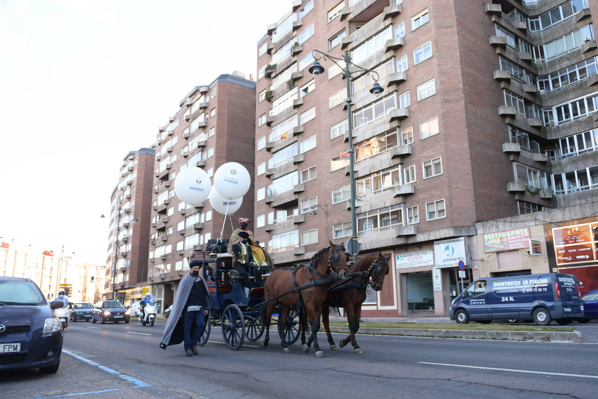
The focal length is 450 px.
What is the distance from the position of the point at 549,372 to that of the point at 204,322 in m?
6.70

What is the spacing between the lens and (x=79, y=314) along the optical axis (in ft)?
115

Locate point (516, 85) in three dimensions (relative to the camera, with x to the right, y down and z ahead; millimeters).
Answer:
(16979, -8923, 35250)

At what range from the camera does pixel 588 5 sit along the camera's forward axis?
35.3 m

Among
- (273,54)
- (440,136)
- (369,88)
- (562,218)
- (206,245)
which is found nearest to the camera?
(206,245)

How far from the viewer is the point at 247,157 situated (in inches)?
2384

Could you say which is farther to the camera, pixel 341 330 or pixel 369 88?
pixel 369 88

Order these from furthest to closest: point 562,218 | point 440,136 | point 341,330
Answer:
point 440,136 > point 562,218 > point 341,330

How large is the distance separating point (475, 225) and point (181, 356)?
939 inches

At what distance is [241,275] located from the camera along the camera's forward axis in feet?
39.0

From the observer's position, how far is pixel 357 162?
121 ft

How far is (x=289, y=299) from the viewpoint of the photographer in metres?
10.5

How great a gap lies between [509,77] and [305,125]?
18732 millimetres

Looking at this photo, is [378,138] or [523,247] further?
[378,138]

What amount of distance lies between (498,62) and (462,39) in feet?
14.8

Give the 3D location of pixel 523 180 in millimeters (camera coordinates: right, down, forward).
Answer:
(16684, -1376, 33562)

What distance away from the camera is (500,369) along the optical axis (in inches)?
283

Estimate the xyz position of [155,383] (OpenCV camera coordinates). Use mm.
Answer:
(-2084, 2666, 6559)

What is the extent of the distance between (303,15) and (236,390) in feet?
157

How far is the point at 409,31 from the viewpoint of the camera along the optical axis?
34594 mm

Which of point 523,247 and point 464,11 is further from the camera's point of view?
point 464,11

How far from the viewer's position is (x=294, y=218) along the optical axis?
43.3m

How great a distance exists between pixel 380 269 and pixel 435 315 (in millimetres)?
21411
